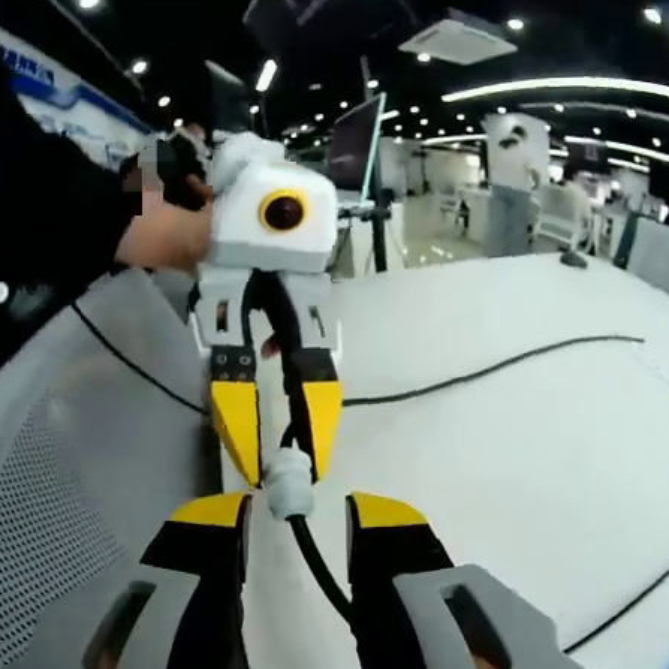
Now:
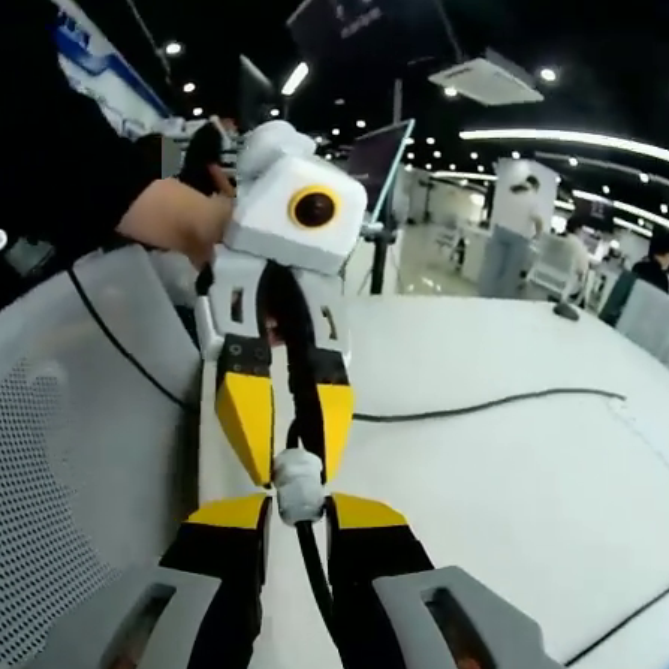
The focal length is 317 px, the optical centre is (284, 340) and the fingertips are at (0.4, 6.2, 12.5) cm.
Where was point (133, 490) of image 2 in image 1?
[159, 495]
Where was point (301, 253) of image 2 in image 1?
[280, 258]
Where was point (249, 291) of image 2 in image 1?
[234, 301]
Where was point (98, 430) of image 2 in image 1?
[120, 446]
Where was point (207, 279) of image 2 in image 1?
[195, 295]
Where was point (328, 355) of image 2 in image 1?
[313, 354]
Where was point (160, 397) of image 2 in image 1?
[179, 407]
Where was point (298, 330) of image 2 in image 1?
[285, 332]
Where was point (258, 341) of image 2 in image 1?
[242, 349]
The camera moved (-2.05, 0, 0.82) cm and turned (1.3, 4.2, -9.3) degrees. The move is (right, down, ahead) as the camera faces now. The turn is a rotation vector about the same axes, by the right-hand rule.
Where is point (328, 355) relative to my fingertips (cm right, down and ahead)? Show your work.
Same point in image 1: (313, 354)
Lens distortion: small
Corrected for the turn = (313, 354) rotated by (-1.3, -4.2, 9.3) degrees = (287, 364)
Shift in x = 287 − 328 = -41 px
Pixels from centre = 287 − 284 = 3 px
Depth = (focal length × move right − pixels from centre × move ahead) / shift = (317 × (-2.05) − 3 × 0.82) / (-41) = (-649.85 − 2.46) / (-41) = -652.31 / (-41) = 15.9 cm
Right of the camera = (x − centre x) × depth / focal length = (328 − 284) × 15.9 / 317 = 2.2 cm
Down from the camera = (y − centre y) × depth / focal length = (355 − 340) × 15.9 / 317 = 0.8 cm
Offset = (right, down, depth) − fingertips = (2.2, 0.8, 15.9) − (0.4, 6.2, 12.5) = (1.8, -5.4, 3.4) cm
Is that point where the fingertips would close? no
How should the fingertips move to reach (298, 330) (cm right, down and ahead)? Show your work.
Same point in image 1: (285, 332)
Lens distortion: small
Corrected for the turn = (285, 332) rotated by (-1.3, -4.2, 9.3) degrees = (263, 338)
Shift in x = 263 − 298 = -35 px
Pixels from centre = 263 − 284 = -21 px
Depth = (focal length × move right − pixels from centre × move ahead) / shift = (317 × (-2.05) − (-21) × 0.82) / (-35) = (-649.85 − (-17.22)) / (-35) = -632.63 / (-35) = 18.1 cm
Right of the camera = (x − centre x) × depth / focal length = (298 − 284) × 18.1 / 317 = 0.8 cm
Down from the camera = (y − centre y) × depth / focal length = (330 − 340) × 18.1 / 317 = -0.6 cm
Offset = (right, down, depth) − fingertips = (0.8, -0.6, 18.1) − (0.4, 6.2, 12.5) = (0.4, -6.8, 5.6) cm
Is that point where the fingertips would close? no
